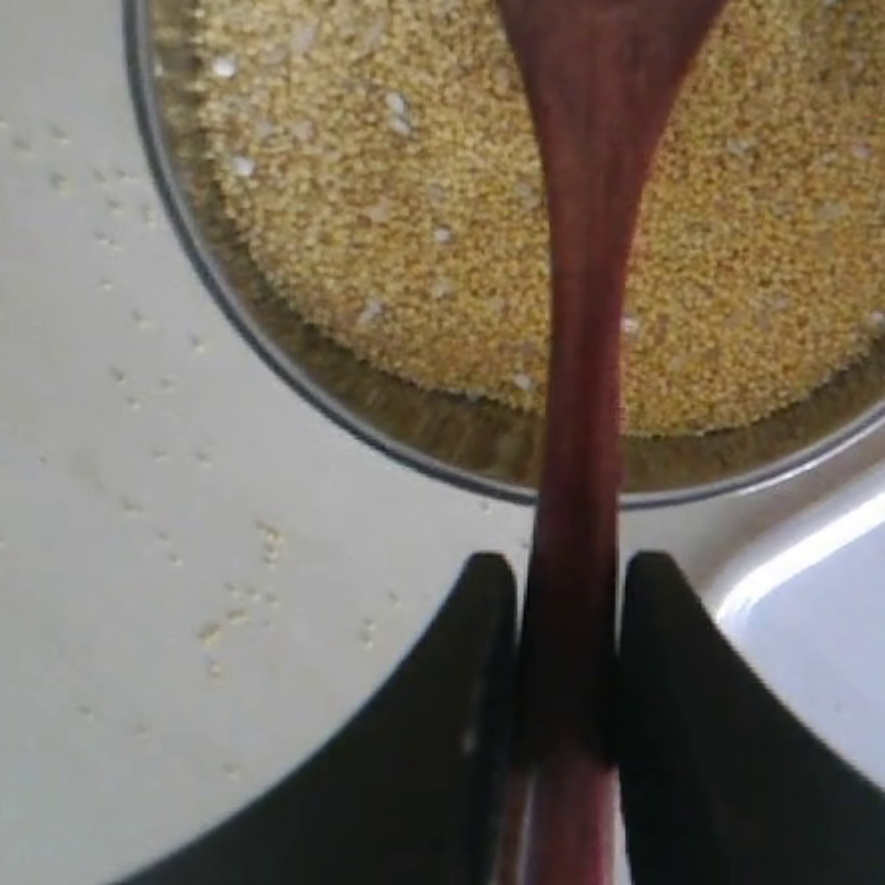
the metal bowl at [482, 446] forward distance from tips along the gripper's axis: 5 cm
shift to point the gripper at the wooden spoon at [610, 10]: Right 0 cm / up 7 cm
